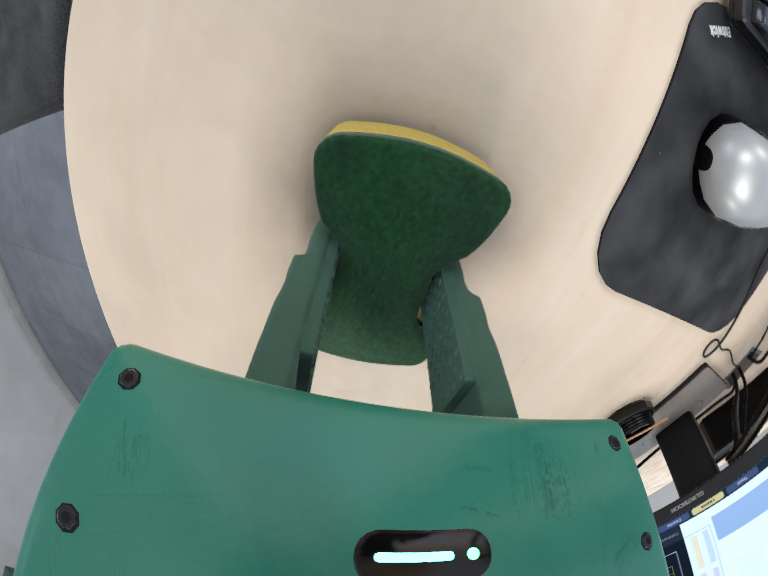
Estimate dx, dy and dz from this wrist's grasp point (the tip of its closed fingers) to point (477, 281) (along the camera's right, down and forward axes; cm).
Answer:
(4.7, 1.9, 1.2)

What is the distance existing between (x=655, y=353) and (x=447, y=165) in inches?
10.17

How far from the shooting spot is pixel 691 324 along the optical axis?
0.182m

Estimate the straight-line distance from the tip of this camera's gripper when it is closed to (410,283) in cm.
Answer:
3.6

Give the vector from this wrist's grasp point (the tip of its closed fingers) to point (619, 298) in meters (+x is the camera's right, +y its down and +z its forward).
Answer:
(0.149, 0.029, 0.019)

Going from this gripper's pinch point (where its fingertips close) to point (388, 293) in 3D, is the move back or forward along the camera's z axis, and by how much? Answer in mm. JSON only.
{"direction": "back", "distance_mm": 25}

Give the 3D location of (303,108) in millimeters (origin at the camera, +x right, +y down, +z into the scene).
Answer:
(-31, -69, 107)

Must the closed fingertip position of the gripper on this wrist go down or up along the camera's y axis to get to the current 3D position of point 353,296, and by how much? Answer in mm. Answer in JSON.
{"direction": "down", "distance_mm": 25}

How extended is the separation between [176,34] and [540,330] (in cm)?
24.2

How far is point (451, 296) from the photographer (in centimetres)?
10.3

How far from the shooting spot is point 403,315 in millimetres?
126

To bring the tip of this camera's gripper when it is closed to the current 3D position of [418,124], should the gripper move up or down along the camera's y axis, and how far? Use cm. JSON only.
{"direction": "up", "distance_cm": 4.1}

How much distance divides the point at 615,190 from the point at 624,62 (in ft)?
0.206

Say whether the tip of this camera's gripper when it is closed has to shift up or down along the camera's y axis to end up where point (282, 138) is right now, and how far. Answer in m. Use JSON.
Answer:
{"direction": "up", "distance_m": 0.038}

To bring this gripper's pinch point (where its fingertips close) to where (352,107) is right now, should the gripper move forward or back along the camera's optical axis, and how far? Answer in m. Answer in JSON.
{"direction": "back", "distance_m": 0.037}

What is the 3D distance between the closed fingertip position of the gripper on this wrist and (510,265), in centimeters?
6.4

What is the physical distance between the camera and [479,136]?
0.373ft

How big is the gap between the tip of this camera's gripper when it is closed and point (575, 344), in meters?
0.149

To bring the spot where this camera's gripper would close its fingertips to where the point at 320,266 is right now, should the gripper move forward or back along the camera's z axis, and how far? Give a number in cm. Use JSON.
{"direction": "back", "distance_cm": 5.0}

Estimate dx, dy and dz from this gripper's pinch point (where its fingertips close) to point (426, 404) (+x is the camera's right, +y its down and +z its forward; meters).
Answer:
(0.032, 0.108, 0.079)
